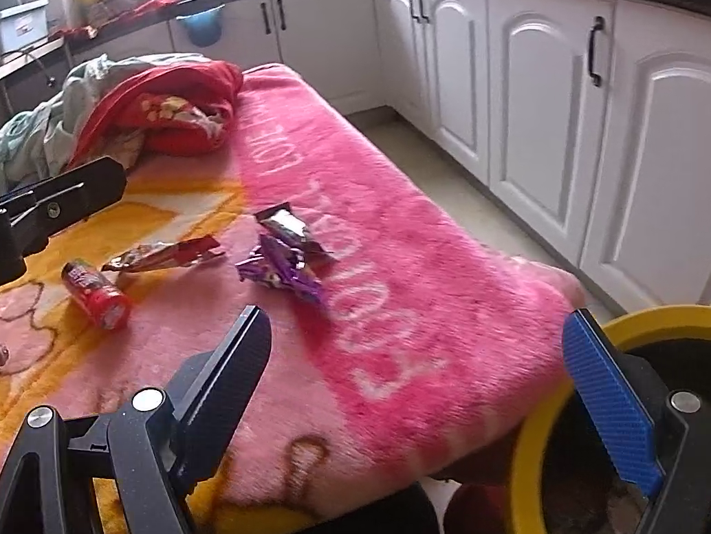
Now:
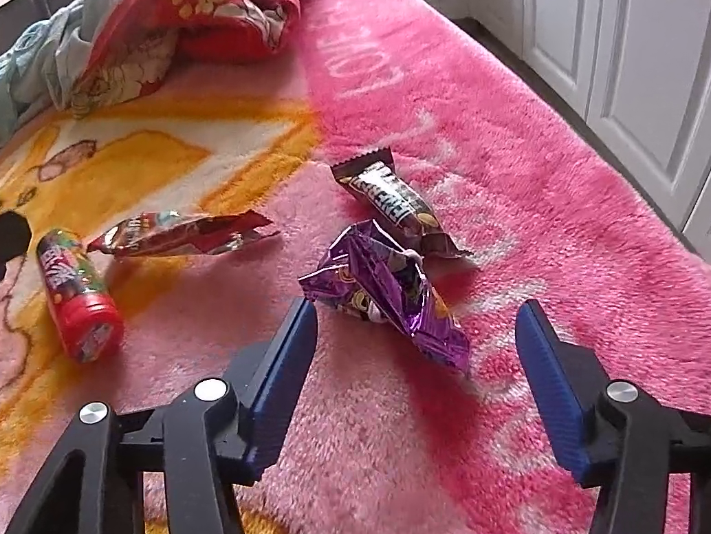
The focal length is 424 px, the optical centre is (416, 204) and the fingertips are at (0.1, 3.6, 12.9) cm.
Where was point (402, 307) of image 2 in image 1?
[290, 273]
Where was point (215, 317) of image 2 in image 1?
[188, 300]
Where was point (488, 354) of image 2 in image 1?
[339, 299]
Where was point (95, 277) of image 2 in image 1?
[110, 283]
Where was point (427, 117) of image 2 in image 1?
[315, 183]
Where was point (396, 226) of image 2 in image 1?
[290, 240]
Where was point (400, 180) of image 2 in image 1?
[295, 218]
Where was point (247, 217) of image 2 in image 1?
[206, 240]
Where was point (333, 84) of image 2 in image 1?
[256, 168]
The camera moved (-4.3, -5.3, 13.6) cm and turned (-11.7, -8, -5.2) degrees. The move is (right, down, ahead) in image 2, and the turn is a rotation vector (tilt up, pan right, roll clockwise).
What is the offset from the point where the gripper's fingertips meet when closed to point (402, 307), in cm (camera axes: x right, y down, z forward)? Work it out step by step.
Same point in image 1: (290, 273)
Lens distortion: small
Corrected for the turn = (290, 273) rotated by (11.7, 8, 5.2) degrees = (352, 176)
Disparity in y = 176 - 307 = -131 px
Pixels from centre = 176 - 204 = -28 px
Depth = (focal length × move down - pixels from centre × move ahead) / disparity = (424 × (-5.3) - (-28) × 13.6) / (-131) = (-2247.2 - (-380.8)) / (-131) = -1866.4 / (-131) = 14.2 cm
Right of the camera = (x - centre x) × depth / focal length = (402 - 416) × 14.2 / 424 = -0.5 cm
Down from the camera = (y - centre y) × depth / focal length = (307 - 204) × 14.2 / 424 = 3.4 cm
From the fingertips = (right, down, depth) - fingertips = (-0.5, 3.4, 14.2) - (0.1, 3.6, 12.9) = (-0.6, -0.2, 1.3) cm
Between the fingers? maybe
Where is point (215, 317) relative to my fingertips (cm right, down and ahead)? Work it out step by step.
Same point in image 1: (188, 300)
Lens distortion: large, but it has little effect on this depth
Corrected for the turn = (188, 300) rotated by (11.7, 8, 5.2) degrees = (260, 192)
Disparity in y = 192 - 317 = -125 px
Pixels from centre = 192 - 204 = -12 px
Depth = (focal length × move down - pixels from centre × move ahead) / disparity = (424 × (-5.3) - (-12) × 13.6) / (-125) = (-2247.2 - (-163.2)) / (-125) = -2084 / (-125) = 16.7 cm
Right of the camera ≈ -8.9 cm
Down from the camera ≈ 5.0 cm
From the fingertips = (right, down, depth) - fingertips = (-8.9, 5.0, 16.7) - (0.1, 3.6, 12.9) = (-9.0, 1.4, 3.8) cm
Between the fingers? no
